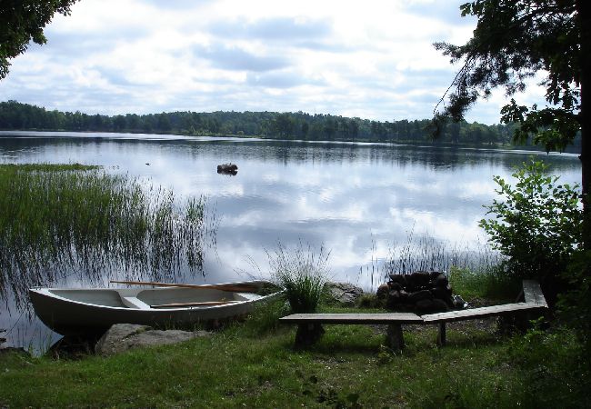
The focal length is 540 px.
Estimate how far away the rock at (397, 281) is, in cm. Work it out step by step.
Endpoints: (388, 280), (406, 280)
Physical size ≈ 31.4 cm
Size in the image = 406 − 388 = 18 px
Depth = focal length × physical size / size in the image = 540 × 31.4 / 18 = 942.0 cm
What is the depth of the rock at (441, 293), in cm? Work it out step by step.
Endpoints: (432, 293), (452, 293)
Physical size ≈ 35.3 cm
Size in the image = 452 − 432 = 20 px
Depth = focal length × physical size / size in the image = 540 × 35.3 / 20 = 953.1 cm
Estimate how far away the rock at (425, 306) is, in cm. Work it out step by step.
Endpoints: (415, 305), (433, 305)
Physical size ≈ 30.5 cm
Size in the image = 433 − 415 = 18 px
Depth = focal length × physical size / size in the image = 540 × 30.5 / 18 = 915.0 cm
